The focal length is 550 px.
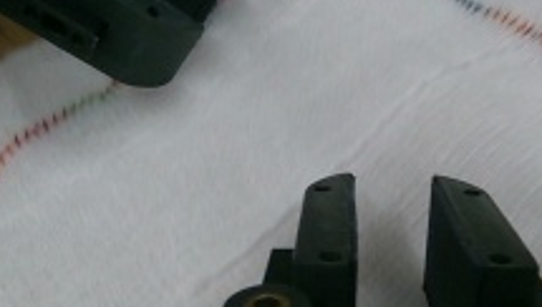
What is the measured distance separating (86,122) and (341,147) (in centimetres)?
6.8

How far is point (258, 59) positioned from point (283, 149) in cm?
3.3

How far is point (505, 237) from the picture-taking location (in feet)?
0.240

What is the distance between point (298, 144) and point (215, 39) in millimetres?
46

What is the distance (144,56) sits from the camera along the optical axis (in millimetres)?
136

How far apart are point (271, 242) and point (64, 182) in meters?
0.060

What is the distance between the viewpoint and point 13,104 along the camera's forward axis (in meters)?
0.155

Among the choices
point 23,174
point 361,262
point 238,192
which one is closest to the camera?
point 361,262

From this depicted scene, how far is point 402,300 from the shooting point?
0.307 ft

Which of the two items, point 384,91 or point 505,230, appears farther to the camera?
point 384,91

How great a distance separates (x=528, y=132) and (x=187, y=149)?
81 millimetres

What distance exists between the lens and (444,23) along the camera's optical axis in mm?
146

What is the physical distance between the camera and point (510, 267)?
0.215 feet

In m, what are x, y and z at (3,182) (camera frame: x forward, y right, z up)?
(0.142, -0.064, -0.008)

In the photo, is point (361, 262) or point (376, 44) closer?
point (361, 262)

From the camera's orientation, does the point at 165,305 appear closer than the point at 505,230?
No

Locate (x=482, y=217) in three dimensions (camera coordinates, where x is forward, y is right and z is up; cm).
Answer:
(7.9, 3.2, -1.0)

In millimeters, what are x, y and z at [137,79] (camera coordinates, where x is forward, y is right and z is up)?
(141, -32, 18)

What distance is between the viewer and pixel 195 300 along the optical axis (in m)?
0.104

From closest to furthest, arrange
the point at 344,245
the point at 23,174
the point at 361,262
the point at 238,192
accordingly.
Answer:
the point at 344,245 → the point at 361,262 → the point at 238,192 → the point at 23,174

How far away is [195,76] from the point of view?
15.2cm

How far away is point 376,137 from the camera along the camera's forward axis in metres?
0.119

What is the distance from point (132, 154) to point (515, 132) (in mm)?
92
